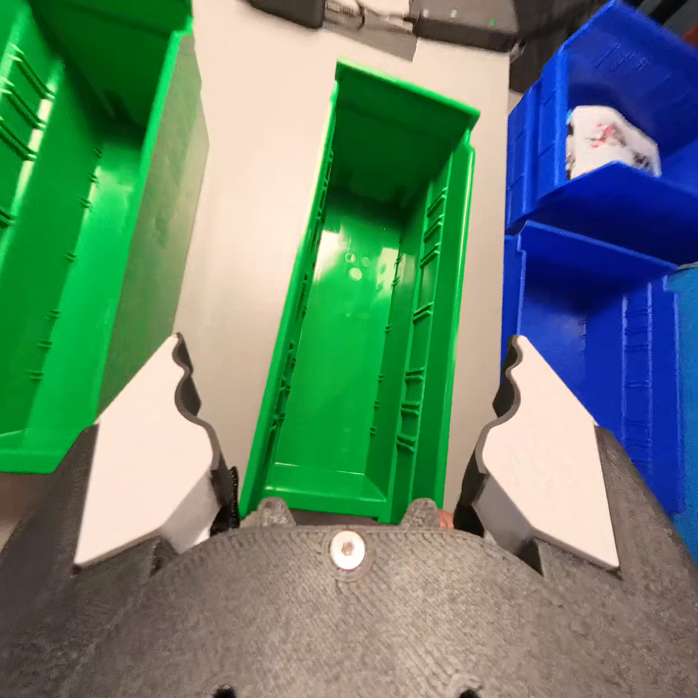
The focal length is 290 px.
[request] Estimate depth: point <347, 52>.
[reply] Approximately 317mm
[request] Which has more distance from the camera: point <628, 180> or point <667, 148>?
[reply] Point <667, 148>
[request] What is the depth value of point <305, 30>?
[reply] Approximately 310mm
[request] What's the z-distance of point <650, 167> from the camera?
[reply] Approximately 440mm
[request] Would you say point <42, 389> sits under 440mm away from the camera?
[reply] Yes
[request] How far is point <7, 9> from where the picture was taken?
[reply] Approximately 168mm
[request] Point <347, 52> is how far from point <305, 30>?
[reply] Approximately 48mm
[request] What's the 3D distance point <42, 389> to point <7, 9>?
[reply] Approximately 230mm
